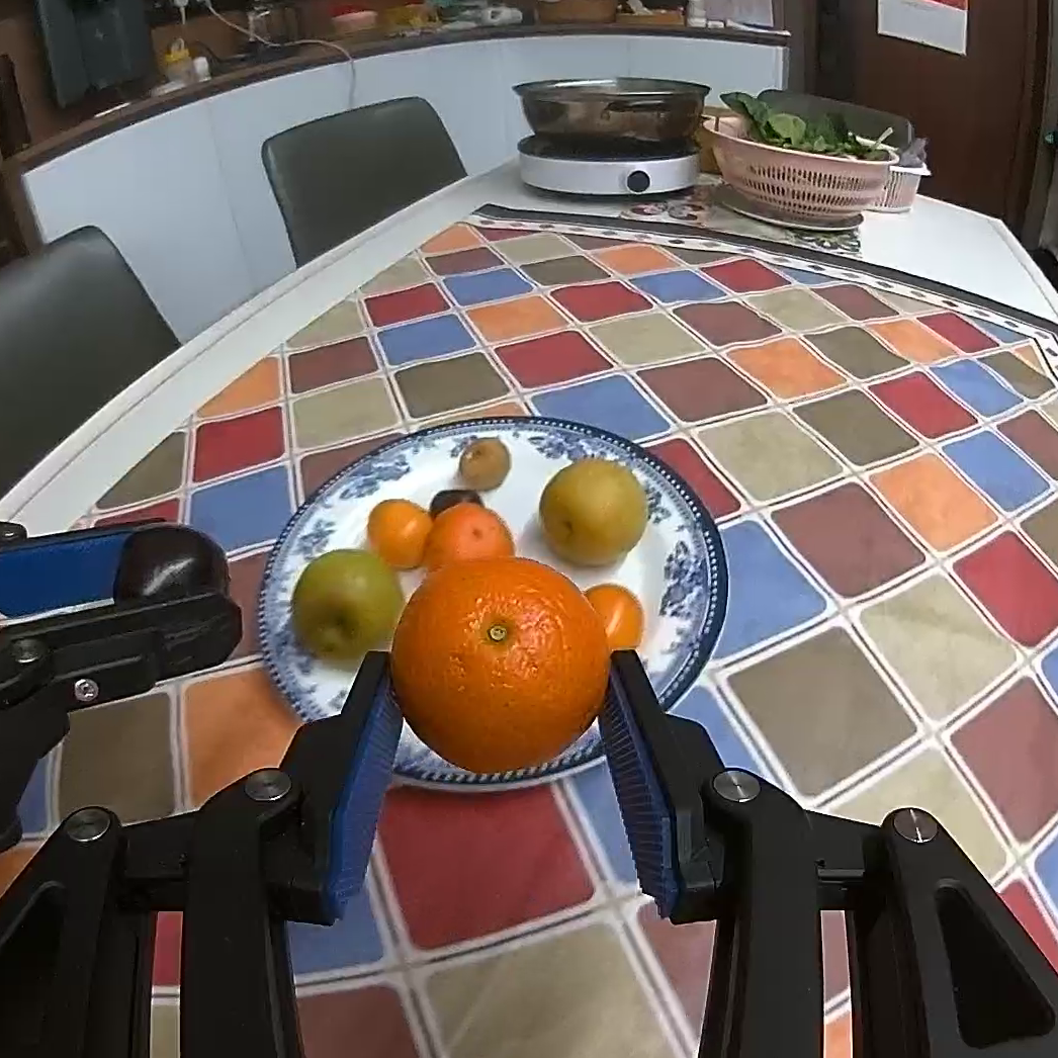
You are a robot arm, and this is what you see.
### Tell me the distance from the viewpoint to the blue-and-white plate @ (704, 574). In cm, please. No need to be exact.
Looks like 27 cm.

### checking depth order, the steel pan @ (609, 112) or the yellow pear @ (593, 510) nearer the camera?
Looks like the yellow pear.

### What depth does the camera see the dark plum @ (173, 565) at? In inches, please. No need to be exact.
Depth: 5 in.

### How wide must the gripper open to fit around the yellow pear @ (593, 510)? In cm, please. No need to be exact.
My estimate is 5 cm.

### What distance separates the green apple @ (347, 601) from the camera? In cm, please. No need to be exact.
24 cm from the camera.

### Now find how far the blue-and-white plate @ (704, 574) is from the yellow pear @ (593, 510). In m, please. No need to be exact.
Around 0.06 m.

